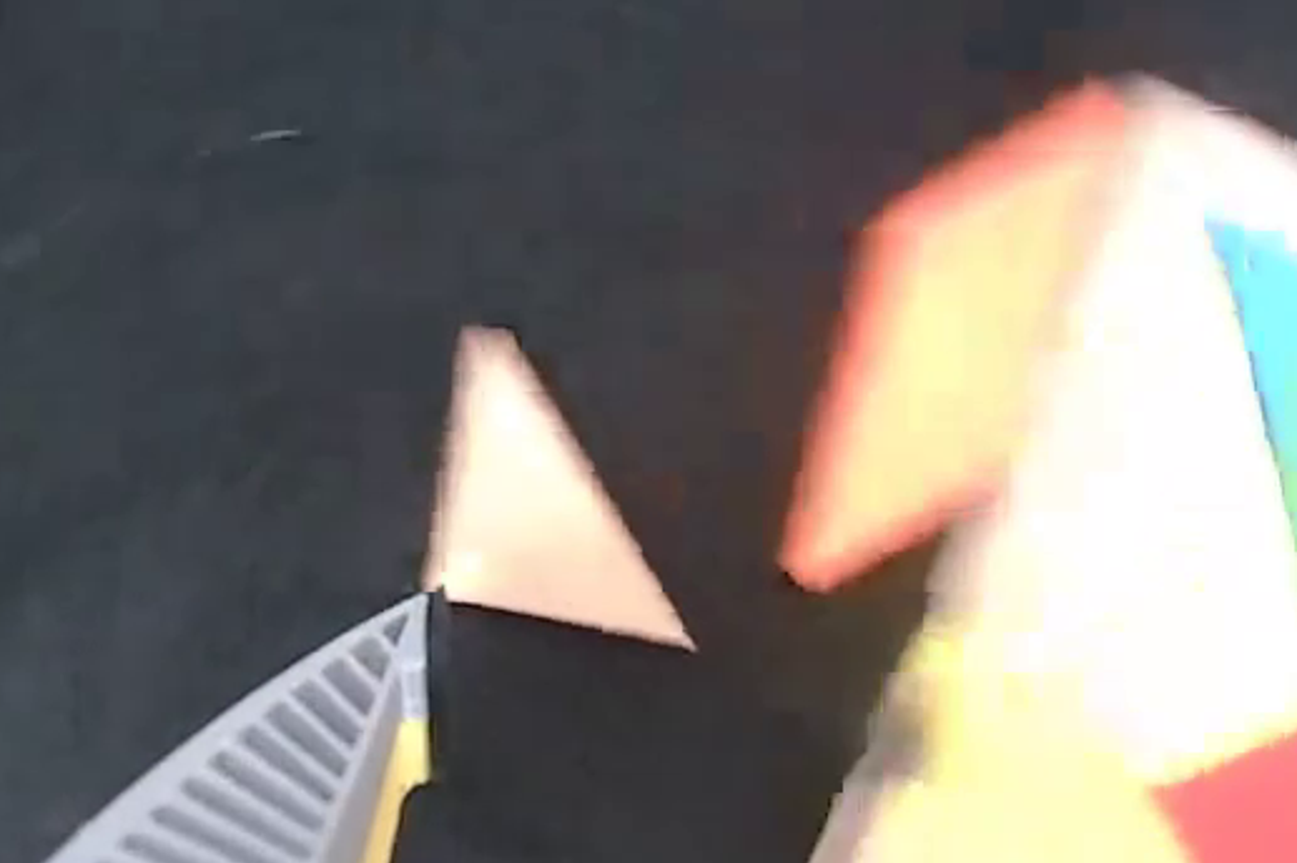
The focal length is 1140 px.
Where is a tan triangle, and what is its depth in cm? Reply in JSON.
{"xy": [530, 535], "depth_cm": 15.1}
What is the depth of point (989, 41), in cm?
15.3
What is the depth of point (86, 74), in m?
0.134
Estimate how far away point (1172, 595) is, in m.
0.167
